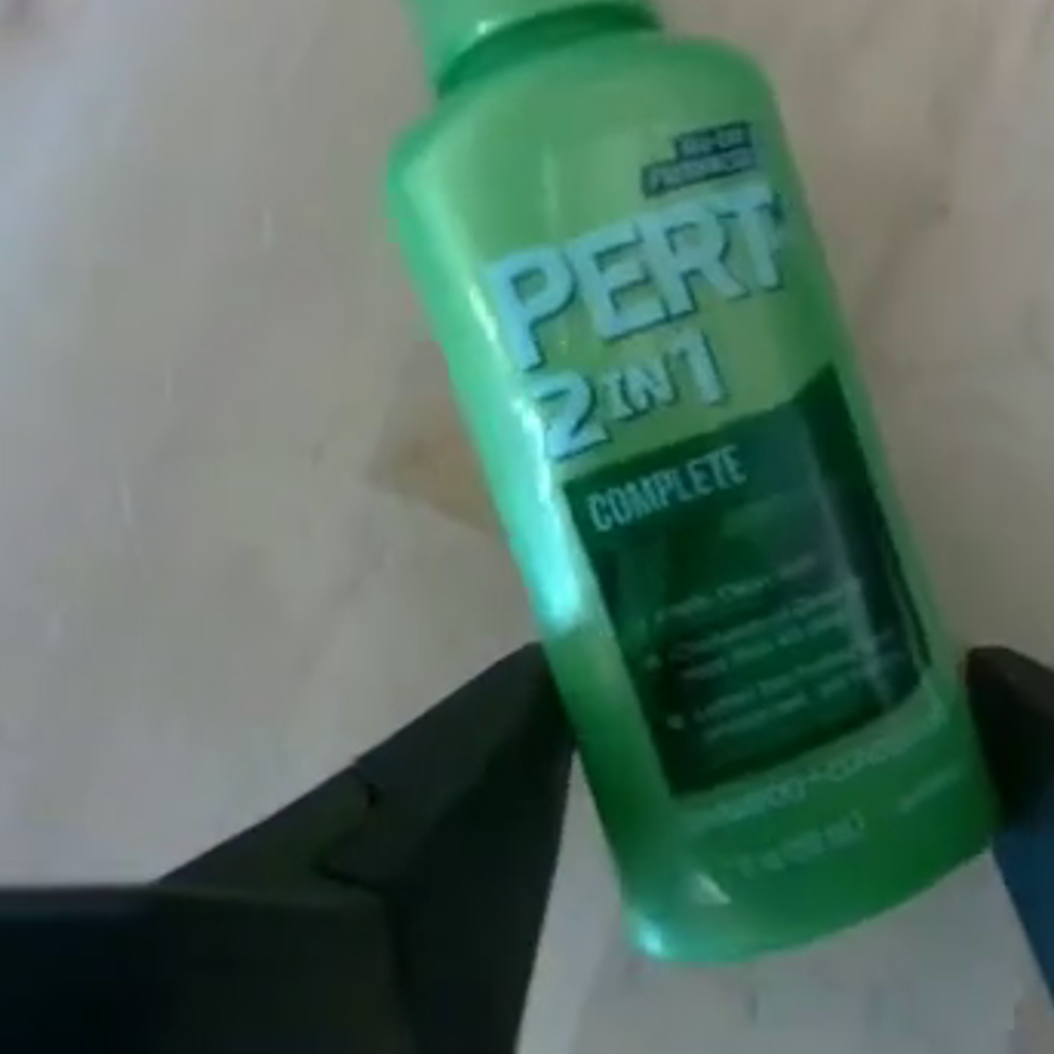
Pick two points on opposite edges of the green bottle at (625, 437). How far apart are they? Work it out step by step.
Physical size ≈ 3.1 cm
Opposite edges: (487, 482), (853, 365)
Apparent size = √((853 − 487)² + (482 − 365)²) = 384 px
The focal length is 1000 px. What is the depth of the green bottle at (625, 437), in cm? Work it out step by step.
Distance from the camera = focal length × physical size ÷ apparent size = 1000 × 3.1 ÷ 384 = 8.1 cm
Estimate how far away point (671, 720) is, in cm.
7.7
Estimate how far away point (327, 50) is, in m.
0.100
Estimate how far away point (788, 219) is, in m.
0.078
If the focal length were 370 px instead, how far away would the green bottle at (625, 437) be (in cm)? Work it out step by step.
Distance from the camera = focal length × physical size ÷ apparent size = 370 × 3.1 ÷ 384 = 3.0 cm
